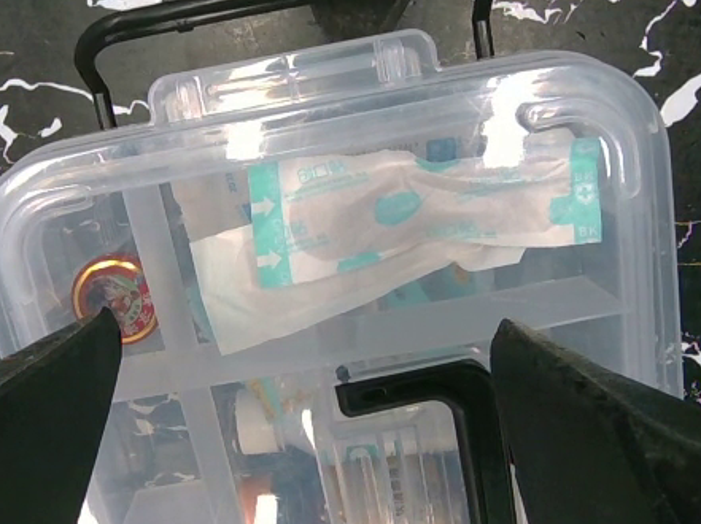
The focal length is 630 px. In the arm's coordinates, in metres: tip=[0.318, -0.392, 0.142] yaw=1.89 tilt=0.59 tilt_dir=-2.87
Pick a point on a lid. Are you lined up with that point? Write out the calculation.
Lid: at (251, 507)
Going straight down, the gripper lands at: (301, 313)
Gap right in the picture ≈ -0.013 m
Gap up in the picture ≈ -0.057 m
Picture right, in the arm's axes = (cos(yaw), sin(yaw)) = (cos(1.89), sin(1.89)) = (-0.314, 0.949)
Picture up, in the arm's axes = (-sin(yaw), cos(yaw)) = (-0.949, -0.314)
Move = gap right × picture right + gap up × picture up = -0.013 × (-0.314, 0.949) + (-0.057) × (-0.949, -0.314) = (0.058, 0.006) m
Goal = tip + move = (0.318, -0.392) + (0.058, 0.006) = (0.376, -0.386) m
Distance to move = √(0.058² + 0.006²) = 0.058 m
Lined up (within 0.02 m)? 0.058 ≥ 0.02, so no
